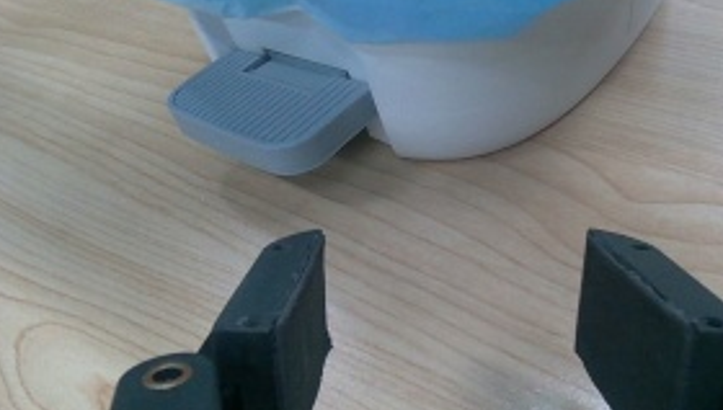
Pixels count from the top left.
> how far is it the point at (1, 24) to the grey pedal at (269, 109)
It comes to 28.4 centimeters.
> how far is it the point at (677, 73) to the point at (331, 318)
It comes to 14.1 centimeters.
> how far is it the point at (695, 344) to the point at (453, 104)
It comes to 10.5 centimeters.
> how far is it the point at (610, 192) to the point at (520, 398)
It comes to 6.9 centimeters.
